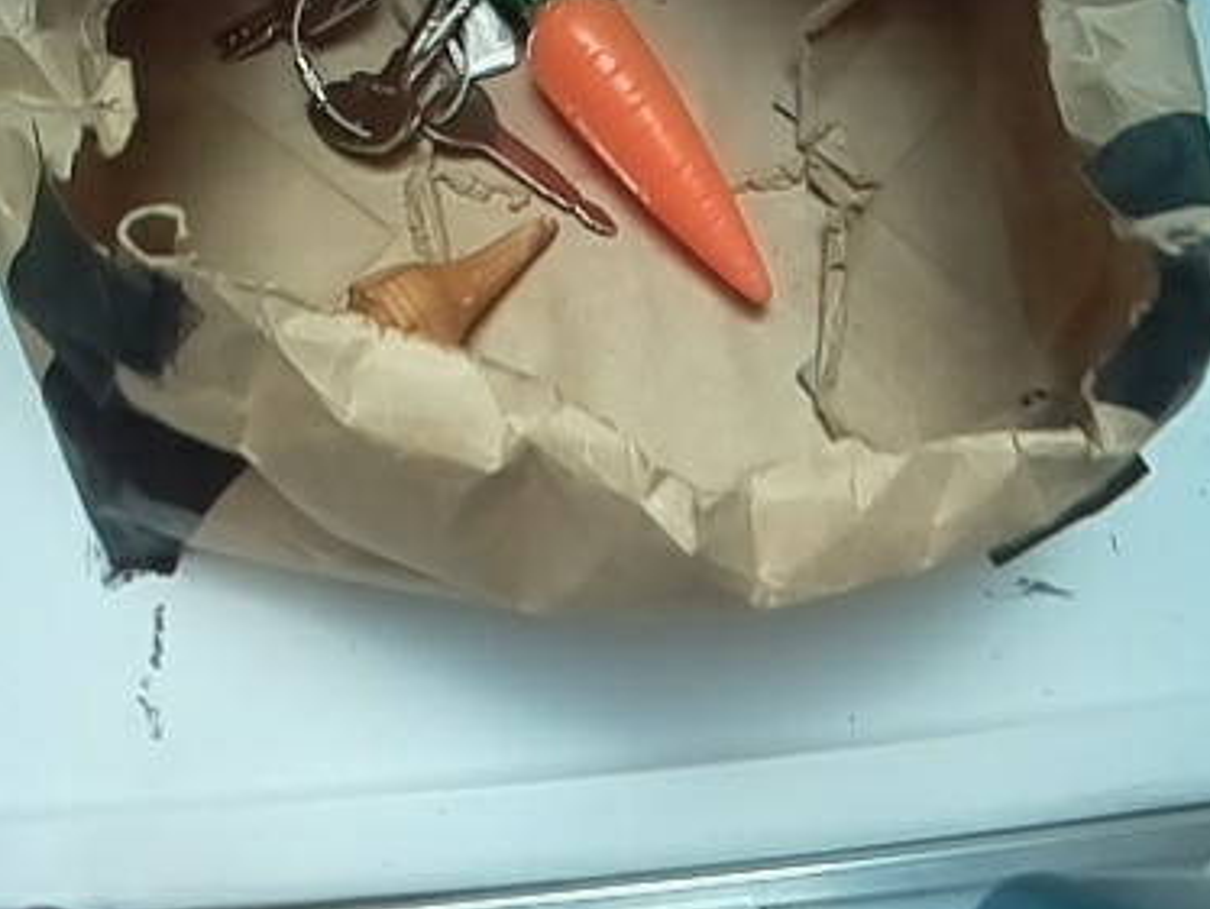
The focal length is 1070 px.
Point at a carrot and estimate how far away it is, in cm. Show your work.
Location: (603, 79)
Edges: (583, 134), (668, 75)
Size in the image = sqrt((668 - 583)^2 + (134 - 75)^2) = 103 px
Actual size: about 2.6 cm
Depth = focal length * actual size / size in the image = 1070 * 2.6 / 103 = 27.0 cm
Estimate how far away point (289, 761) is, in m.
0.286
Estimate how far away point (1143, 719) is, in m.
0.282
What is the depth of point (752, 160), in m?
0.293
